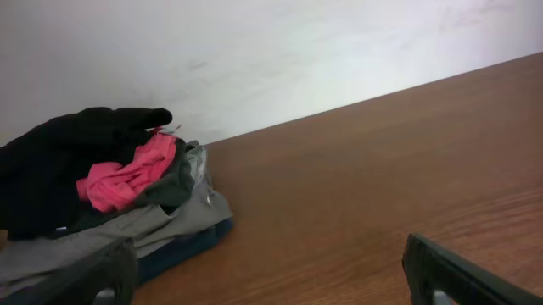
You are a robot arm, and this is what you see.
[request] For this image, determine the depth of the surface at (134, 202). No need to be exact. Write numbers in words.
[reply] Thirty-two centimetres.
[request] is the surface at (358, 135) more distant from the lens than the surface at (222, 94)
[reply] No.
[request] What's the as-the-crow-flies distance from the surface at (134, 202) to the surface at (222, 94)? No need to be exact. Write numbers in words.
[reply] Thirty-three centimetres.
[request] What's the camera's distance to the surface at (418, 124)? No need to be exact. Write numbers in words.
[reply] Forty-nine centimetres.
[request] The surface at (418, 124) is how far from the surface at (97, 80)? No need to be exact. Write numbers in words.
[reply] Sixty-one centimetres.
